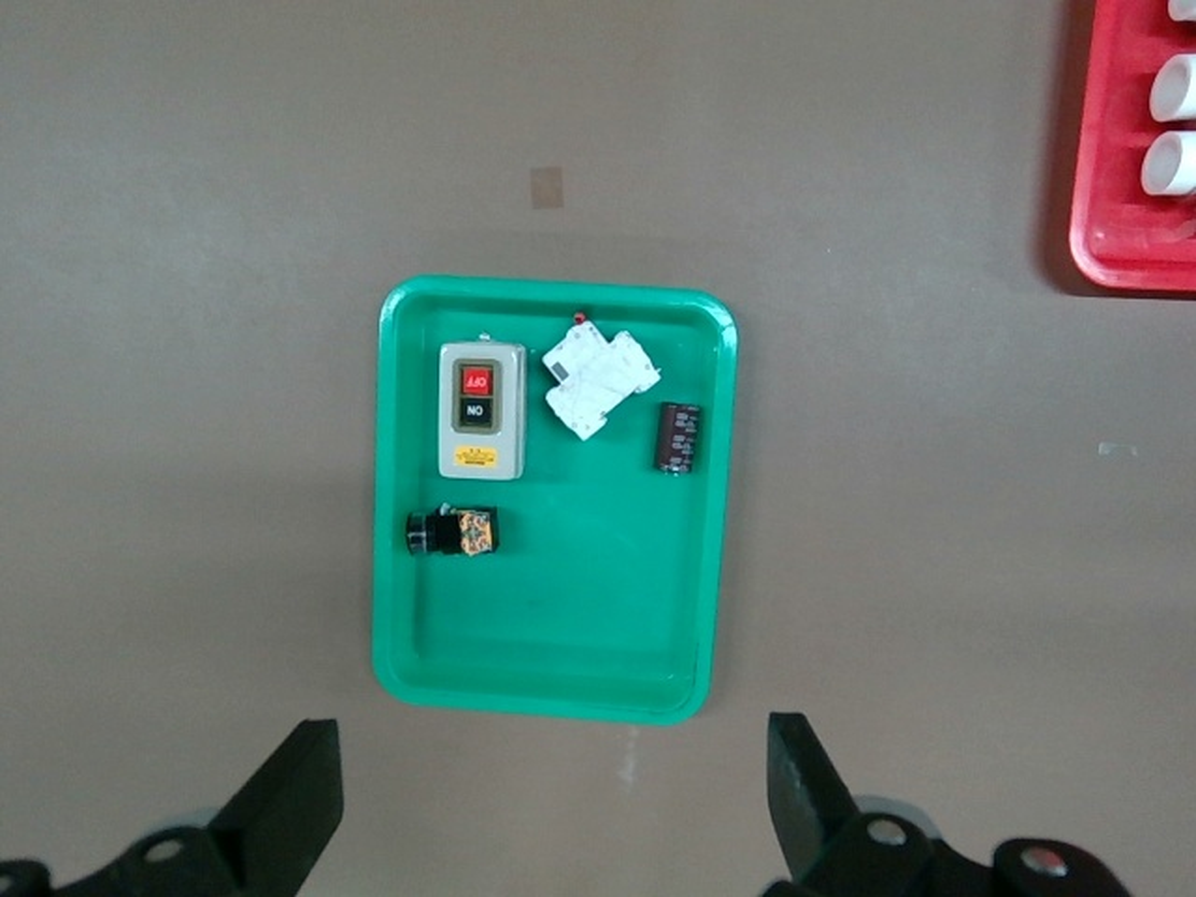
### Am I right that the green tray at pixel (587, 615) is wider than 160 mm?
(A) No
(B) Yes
B

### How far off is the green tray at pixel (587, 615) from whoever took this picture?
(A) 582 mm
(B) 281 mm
A

